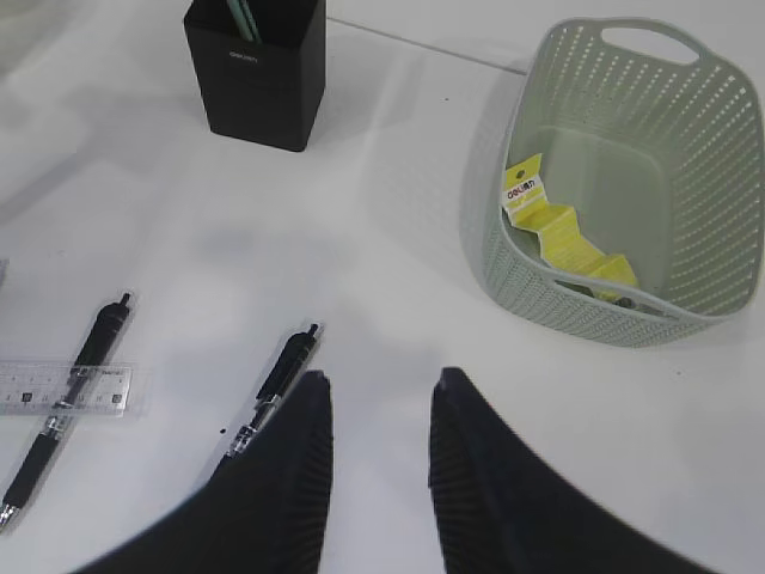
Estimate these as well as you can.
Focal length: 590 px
Which thirds line could the pen holder seen at (261, 90) reach without crossing the centre of the frame: left or right?
=> Left.
Suppose a half-photo thumbnail must exclude the part of the basket seen at (649, 140). Which half, right or left, should it show?
=> Left.
The pen holder seen at (261, 90) sits toward which compass direction, west or east, if this photo was taken with the camera level and looking north?
=> West.
